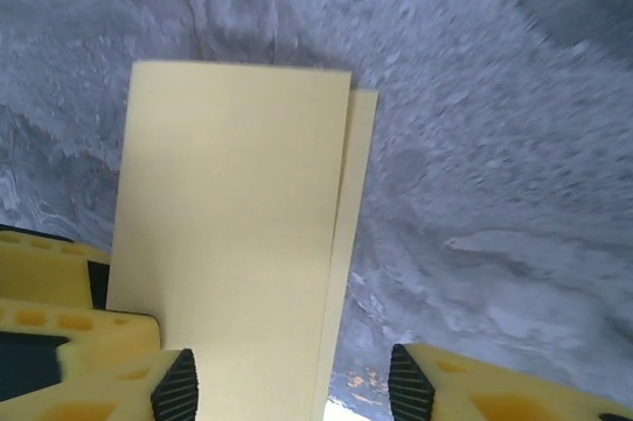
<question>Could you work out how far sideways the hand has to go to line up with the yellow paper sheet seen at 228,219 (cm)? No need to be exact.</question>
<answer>2 cm to the left or so.</answer>
